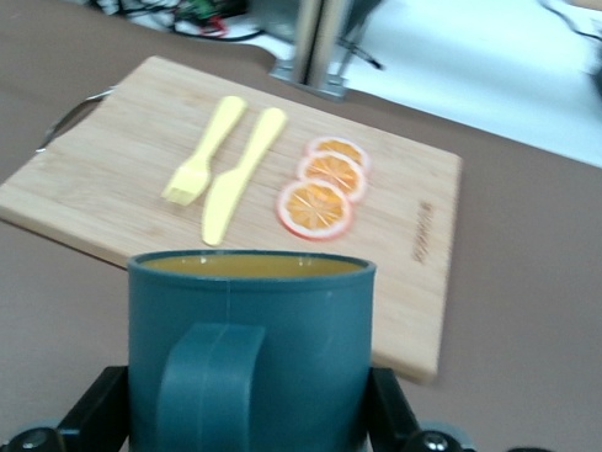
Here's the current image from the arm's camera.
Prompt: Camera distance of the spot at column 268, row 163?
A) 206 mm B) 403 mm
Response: B

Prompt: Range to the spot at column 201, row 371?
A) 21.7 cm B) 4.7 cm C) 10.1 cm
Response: C

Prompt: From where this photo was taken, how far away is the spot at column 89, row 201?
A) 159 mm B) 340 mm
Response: B

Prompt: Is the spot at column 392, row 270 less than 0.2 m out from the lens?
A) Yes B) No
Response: B

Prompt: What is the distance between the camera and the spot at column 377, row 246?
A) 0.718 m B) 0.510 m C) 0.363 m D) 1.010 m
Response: C

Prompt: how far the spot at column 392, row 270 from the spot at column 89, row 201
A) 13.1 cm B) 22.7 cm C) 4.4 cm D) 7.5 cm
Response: B

